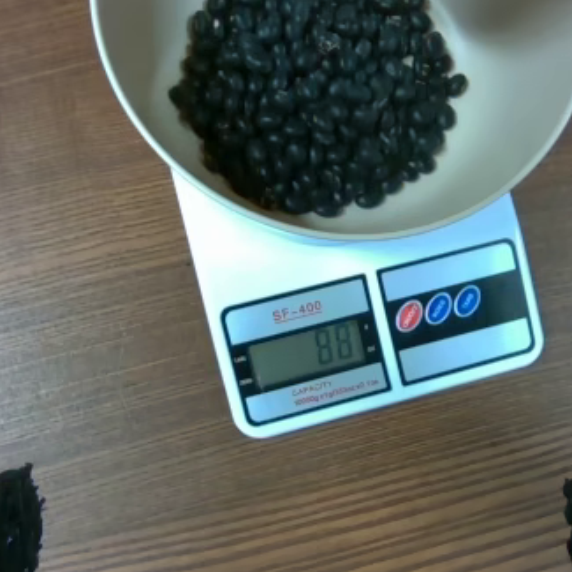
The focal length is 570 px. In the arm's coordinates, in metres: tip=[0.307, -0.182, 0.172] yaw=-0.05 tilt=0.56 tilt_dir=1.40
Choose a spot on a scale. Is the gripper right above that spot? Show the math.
Scale: pixel (361, 326)
Where the gripper would land: (288, 415)
Gap right in the picture: about 0.032 m
Gap up in the picture: about 0.042 m
Picture right, in the arm's axes = (cos(yaw), sin(yaw)) = (cos(-0.05), sin(-0.05)) = (0.999, -0.050)
Picture up, in the arm's axes = (-sin(yaw), cos(yaw)) = (0.050, 0.999)
Move = gap right * picture right + gap up * picture up = 0.032 * (0.999, -0.050) + 0.042 * (0.050, 0.999) = (0.034, 0.040) m
Target = tip + move = (0.307, -0.182) + (0.034, 0.040) = (0.341, -0.142) m
Length of the move = sqrt(0.034^2 + 0.040^2) = 0.052 m
Lined up (within 0.02 m)? 0.052 >= 0.02, so no
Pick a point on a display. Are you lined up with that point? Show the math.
Display: pixel (307, 354)
Where the gripper would land: (288, 415)
Gap right in the picture: about 0.008 m
Gap up in the picture: about 0.028 m
Picture right, in the arm's axes = (cos(yaw), sin(yaw)) = (cos(-0.05), sin(-0.05)) = (0.999, -0.050)
Picture up, in the arm's axes = (-sin(yaw), cos(yaw)) = (0.050, 0.999)
Move = gap right * picture right + gap up * picture up = 0.008 * (0.999, -0.050) + 0.028 * (0.050, 0.999) = (0.009, 0.028) m
Target = tip + move = (0.307, -0.182) + (0.009, 0.028) = (0.316, -0.154) m
Length of the move = sqrt(0.009^2 + 0.028^2) = 0.029 m
Lined up (within 0.02 m)? 0.029 >= 0.02, so no
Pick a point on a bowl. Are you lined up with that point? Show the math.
Bowl: pixel (518, 29)
Where the gripper would land: (288, 415)
Gap right in the picture: about 0.087 m
Gap up in the picture: about 0.158 m
Picture right, in the arm's axes = (cos(yaw), sin(yaw)) = (cos(-0.05), sin(-0.05)) = (0.999, -0.050)
Picture up, in the arm's axes = (-sin(yaw), cos(yaw)) = (0.050, 0.999)
Move = gap right * picture right + gap up * picture up = 0.087 * (0.999, -0.050) + 0.158 * (0.050, 0.999) = (0.095, 0.153) m
Target = tip + move = (0.307, -0.182) + (0.095, 0.153) = (0.402, -0.029) m
Length of the move = sqrt(0.095^2 + 0.153^2) = 0.180 m
Lined up (within 0.02 m)? 0.180 >= 0.02, so no
